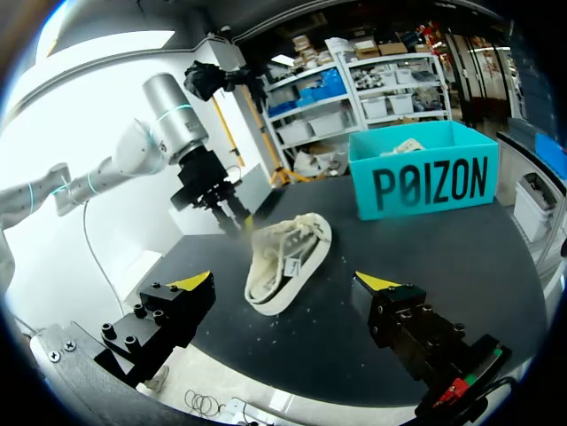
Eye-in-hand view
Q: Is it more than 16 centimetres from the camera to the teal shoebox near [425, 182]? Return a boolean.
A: true
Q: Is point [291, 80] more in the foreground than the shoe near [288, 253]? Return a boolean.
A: false
